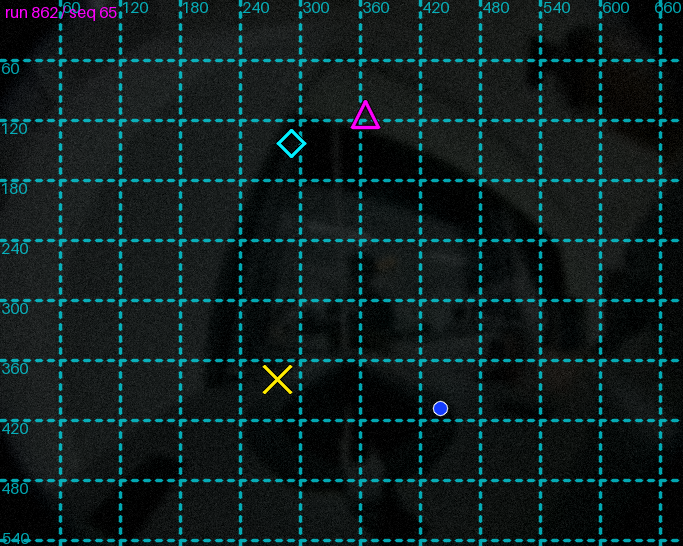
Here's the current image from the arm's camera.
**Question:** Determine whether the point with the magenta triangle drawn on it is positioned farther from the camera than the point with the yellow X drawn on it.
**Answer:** yes

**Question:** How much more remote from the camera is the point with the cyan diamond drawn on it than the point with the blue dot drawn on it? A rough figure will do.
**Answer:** roughly 0.37 m

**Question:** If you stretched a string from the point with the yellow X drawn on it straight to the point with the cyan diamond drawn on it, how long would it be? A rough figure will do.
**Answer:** roughly 0.55 m

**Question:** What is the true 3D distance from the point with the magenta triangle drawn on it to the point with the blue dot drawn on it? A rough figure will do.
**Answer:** roughly 0.64 m

